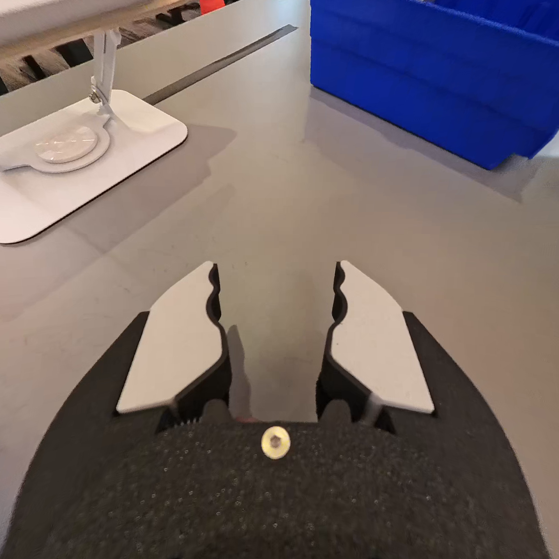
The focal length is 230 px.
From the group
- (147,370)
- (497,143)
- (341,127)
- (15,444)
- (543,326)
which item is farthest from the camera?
(341,127)

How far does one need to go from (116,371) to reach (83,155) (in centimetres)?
29.7

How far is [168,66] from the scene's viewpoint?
1.197 ft

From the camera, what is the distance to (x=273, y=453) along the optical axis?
0.05 metres

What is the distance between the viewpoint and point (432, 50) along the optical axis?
0.735 ft

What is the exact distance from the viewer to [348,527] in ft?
0.13

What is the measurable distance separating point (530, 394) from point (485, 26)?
11.27 inches

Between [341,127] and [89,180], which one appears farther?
[341,127]

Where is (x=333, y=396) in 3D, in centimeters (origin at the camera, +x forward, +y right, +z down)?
(7.5, 1.7, 3.8)

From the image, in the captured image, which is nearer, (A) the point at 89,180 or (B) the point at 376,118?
(A) the point at 89,180

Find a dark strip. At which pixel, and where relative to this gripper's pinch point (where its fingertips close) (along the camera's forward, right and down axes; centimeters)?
(217, 63), offset (22.8, -9.6, -33.2)

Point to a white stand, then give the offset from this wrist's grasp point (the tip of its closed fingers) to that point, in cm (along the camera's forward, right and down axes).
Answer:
(90, 157), offset (11.1, -20.4, -12.3)

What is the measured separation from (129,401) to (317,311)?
0.14m

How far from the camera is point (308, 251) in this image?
212 millimetres

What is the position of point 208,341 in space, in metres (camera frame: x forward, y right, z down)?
(0.077, -0.023, 0.020)

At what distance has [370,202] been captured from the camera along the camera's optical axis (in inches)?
9.39

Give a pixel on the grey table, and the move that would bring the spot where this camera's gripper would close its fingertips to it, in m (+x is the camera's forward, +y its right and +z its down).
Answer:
(272, 211), offset (0.089, -0.006, -0.058)

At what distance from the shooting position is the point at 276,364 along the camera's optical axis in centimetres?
16.8

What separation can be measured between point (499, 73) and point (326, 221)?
0.19 metres

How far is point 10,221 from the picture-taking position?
0.22m
